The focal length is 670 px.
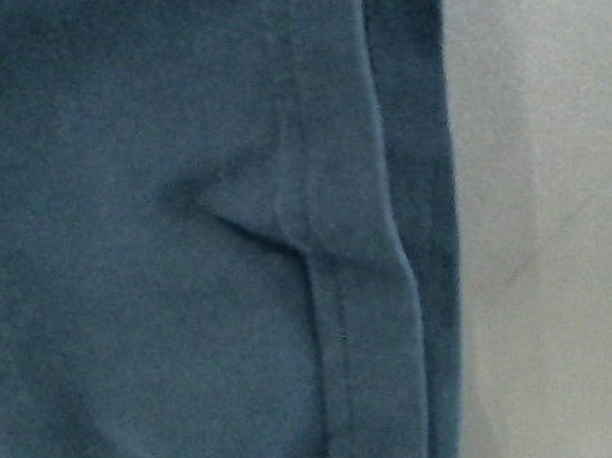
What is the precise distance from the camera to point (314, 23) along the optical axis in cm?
12.6

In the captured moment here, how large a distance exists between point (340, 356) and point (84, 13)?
0.086 meters

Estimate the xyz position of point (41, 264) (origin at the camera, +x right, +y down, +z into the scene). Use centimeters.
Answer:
(-5.6, 0.7, 14.0)

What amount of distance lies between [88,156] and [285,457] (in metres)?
0.075

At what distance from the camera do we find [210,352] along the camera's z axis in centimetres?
13.7

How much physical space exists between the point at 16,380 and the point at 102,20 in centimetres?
8.0

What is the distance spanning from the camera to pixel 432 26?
0.130 metres

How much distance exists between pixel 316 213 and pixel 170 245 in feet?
0.101

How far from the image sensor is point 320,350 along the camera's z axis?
0.137m

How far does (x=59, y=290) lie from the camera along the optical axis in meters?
0.140

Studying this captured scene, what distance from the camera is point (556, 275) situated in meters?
0.137

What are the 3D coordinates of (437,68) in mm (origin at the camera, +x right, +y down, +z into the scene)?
(26, -31, 131)

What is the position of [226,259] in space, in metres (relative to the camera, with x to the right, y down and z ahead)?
(-0.016, 0.006, 0.136)

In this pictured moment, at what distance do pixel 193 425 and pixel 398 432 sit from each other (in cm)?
4.2

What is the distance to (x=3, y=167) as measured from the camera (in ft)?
0.456

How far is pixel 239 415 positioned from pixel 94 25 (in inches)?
3.31

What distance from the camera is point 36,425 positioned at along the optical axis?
0.482 feet

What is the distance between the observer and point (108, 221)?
13.5cm
